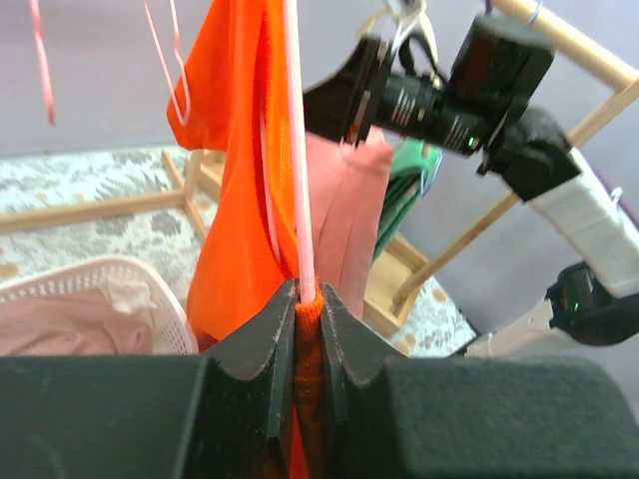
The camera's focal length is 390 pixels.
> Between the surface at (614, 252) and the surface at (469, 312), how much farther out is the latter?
Taking the surface at (614, 252) as the reference, the surface at (469, 312) is farther away by 0.586 m.
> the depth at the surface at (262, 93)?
The image puts the surface at (262, 93) at a depth of 0.192 m.
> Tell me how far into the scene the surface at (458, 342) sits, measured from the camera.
The surface at (458, 342) has a depth from the camera of 0.894 m.
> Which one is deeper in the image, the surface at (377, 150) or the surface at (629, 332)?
Of the surface at (629, 332) and the surface at (377, 150), the camera is farther from the surface at (377, 150).
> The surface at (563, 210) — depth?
Relative to the camera, the surface at (563, 210) sits at a depth of 0.388 m.
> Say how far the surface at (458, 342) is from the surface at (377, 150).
The surface at (458, 342) and the surface at (377, 150) sit about 0.537 m from each other.
